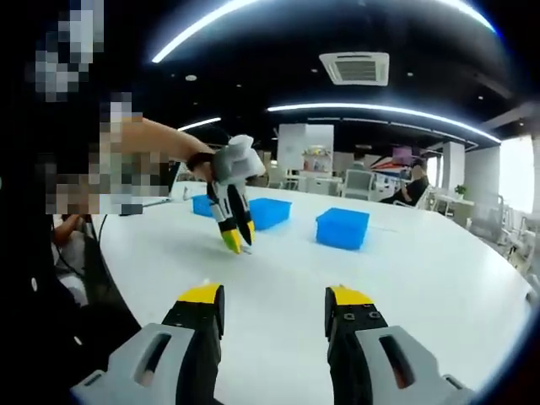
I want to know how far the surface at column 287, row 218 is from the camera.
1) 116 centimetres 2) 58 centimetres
2) 58 centimetres
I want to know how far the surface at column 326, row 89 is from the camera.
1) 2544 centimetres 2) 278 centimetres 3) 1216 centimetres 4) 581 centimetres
2) 278 centimetres
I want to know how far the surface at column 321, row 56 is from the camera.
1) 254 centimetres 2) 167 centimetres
2) 167 centimetres
